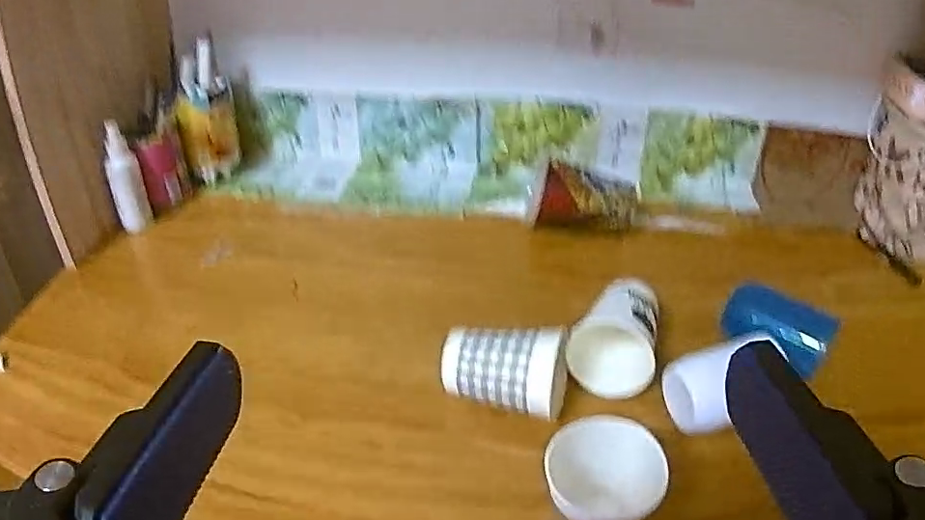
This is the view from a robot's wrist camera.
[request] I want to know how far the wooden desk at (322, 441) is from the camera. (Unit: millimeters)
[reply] Approx. 398 millimeters
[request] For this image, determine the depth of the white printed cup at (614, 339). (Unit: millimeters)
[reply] Approx. 425 millimeters
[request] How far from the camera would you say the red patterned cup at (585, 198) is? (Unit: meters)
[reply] Approx. 0.603 meters
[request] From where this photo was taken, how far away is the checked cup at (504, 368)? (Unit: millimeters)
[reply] Approx. 401 millimeters
